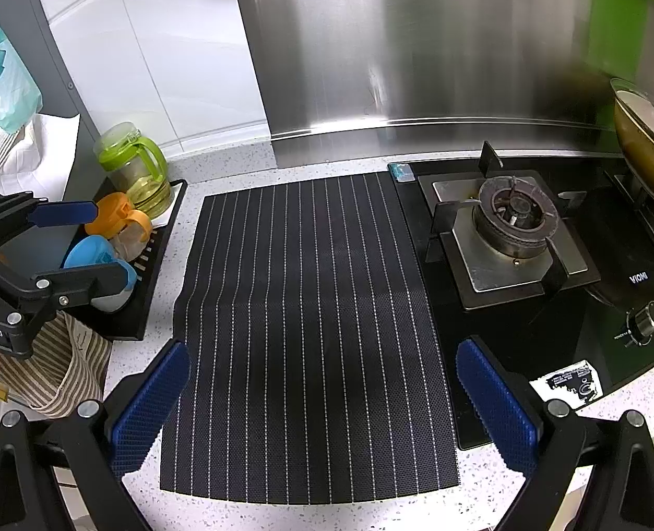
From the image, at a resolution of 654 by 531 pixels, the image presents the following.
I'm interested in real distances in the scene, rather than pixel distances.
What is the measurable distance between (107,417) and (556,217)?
46.2cm

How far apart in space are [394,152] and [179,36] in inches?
15.12

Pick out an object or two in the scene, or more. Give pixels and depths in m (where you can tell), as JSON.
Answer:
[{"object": "steel backsplash", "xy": [426, 44], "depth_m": 0.360}, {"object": "striped cloth", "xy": [60, 373]}, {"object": "black tray", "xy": [154, 274], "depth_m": 0.415}, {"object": "green-lidded jar", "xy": [133, 164], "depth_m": 0.403}, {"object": "speckled counter", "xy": [321, 524], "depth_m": 0.227}, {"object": "orange-capped bottle", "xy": [120, 216], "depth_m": 0.375}]

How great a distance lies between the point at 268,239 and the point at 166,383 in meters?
0.352

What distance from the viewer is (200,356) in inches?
13.35

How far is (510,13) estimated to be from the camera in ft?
0.985

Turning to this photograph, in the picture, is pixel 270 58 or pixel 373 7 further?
pixel 270 58

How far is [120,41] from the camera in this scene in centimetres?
30.3

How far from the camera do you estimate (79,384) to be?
0.862 feet

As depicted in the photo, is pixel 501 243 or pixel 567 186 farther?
pixel 567 186

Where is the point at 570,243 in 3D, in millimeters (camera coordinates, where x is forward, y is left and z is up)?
(355, -341, 26)

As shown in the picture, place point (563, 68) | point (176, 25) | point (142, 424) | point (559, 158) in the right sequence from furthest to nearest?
1. point (559, 158)
2. point (563, 68)
3. point (176, 25)
4. point (142, 424)

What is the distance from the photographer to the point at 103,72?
33.4cm

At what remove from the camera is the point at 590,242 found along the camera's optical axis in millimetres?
356

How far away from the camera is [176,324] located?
14.27 inches

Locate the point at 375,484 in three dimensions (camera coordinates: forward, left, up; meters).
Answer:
(0.246, -0.046, -0.204)

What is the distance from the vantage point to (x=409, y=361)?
12.35 inches

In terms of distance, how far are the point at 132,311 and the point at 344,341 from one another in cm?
28.4
